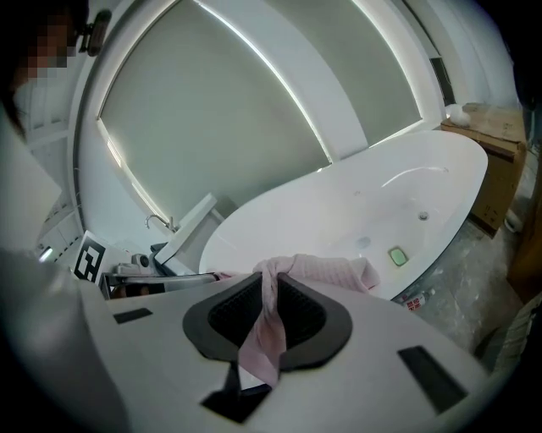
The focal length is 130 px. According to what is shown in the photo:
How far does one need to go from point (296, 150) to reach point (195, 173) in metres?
0.752

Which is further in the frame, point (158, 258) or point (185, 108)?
point (185, 108)

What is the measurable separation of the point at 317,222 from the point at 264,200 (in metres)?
0.331

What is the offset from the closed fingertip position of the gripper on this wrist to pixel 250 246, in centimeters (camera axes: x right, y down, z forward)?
(-10.2, 11.5, 50.8)

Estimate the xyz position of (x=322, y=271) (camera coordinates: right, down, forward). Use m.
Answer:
(0.044, 0.052, 0.104)

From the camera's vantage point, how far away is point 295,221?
0.726 metres

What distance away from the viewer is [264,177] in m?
0.874

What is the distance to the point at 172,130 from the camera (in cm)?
69.2

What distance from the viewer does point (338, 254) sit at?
0.683 meters

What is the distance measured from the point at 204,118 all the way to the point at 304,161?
2.397 feet

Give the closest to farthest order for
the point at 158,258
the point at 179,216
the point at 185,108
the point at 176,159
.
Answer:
the point at 158,258 → the point at 185,108 → the point at 176,159 → the point at 179,216

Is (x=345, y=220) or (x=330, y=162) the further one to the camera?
(x=330, y=162)

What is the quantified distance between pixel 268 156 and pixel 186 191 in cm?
70.3

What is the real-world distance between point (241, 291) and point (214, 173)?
3.073 ft

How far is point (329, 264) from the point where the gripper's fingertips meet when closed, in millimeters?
59

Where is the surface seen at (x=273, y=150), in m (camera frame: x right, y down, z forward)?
(0.005, -0.408, 0.789)

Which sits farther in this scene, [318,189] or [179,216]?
[179,216]

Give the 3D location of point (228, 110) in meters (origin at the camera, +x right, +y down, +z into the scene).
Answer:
(-0.278, -0.645, 0.659)

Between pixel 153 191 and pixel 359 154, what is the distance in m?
1.604

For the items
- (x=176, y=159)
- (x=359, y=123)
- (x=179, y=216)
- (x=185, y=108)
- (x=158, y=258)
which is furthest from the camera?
(x=179, y=216)

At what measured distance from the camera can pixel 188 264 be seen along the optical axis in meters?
0.467

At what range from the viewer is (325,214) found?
2.334ft

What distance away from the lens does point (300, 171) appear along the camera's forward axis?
852 millimetres

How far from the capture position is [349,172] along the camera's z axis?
24.91 inches

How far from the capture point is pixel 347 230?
2.344ft

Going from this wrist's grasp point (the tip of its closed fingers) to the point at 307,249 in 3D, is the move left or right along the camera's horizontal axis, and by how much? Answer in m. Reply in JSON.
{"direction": "right", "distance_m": 0.221}

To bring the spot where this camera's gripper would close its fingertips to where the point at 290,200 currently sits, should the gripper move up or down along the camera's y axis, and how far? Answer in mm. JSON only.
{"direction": "up", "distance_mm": 118}
